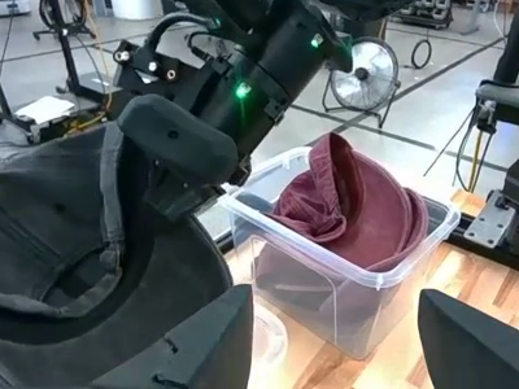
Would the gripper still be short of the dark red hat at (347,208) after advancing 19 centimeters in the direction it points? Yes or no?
yes

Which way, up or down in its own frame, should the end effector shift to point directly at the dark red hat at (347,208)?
down

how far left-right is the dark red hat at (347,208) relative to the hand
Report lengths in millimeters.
43 millimeters to the right

